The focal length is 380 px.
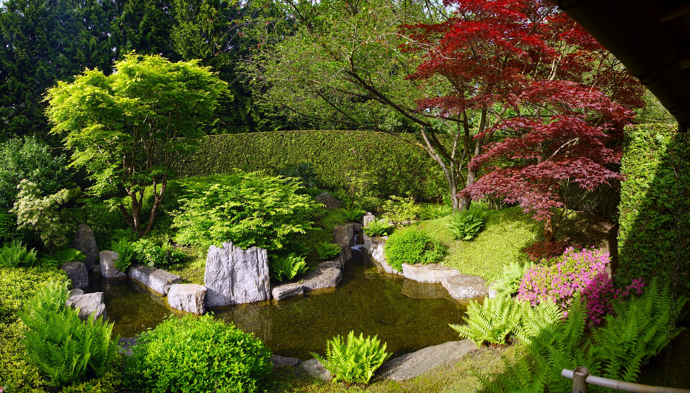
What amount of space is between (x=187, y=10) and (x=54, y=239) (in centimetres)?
1231

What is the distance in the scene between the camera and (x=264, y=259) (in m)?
7.68

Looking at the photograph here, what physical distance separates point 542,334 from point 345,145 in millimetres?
11033

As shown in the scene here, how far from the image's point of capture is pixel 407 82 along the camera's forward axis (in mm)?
10398

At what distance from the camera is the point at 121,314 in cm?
696

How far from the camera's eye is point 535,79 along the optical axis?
761cm

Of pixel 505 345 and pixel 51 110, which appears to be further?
pixel 51 110

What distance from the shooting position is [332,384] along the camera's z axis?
4262 mm

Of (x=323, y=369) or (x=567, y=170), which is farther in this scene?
(x=567, y=170)

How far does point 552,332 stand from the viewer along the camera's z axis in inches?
167

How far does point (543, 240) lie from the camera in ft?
25.6

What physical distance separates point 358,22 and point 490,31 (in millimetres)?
2546

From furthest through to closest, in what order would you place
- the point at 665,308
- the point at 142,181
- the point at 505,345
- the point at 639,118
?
the point at 142,181 > the point at 639,118 > the point at 505,345 > the point at 665,308

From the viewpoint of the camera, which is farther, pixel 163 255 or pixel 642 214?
pixel 163 255

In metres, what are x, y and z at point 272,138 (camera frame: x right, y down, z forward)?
(-2.78, -2.21, 14.49)

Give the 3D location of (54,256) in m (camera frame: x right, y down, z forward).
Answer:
(-6.63, 1.37, 8.62)

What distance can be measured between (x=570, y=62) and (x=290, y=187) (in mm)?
6702

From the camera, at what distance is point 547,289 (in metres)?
5.91

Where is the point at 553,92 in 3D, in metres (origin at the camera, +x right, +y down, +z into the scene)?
(3.48, -1.74, 6.30)

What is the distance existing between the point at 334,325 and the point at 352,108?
8409 mm

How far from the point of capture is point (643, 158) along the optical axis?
16.4ft

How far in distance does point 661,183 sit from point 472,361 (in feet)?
10.6

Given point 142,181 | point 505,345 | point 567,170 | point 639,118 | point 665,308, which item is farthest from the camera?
point 142,181
